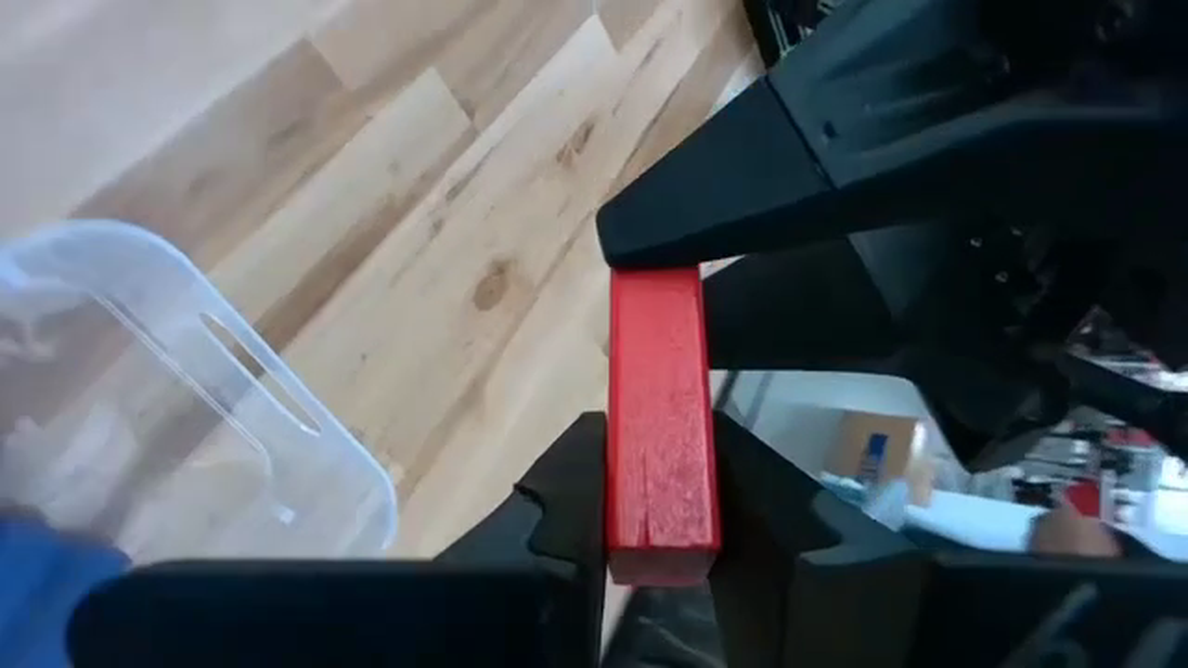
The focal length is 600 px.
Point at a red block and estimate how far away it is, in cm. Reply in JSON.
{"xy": [661, 409], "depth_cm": 8.6}
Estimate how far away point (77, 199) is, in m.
0.211
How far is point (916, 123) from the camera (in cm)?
9.7
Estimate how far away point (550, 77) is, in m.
0.383
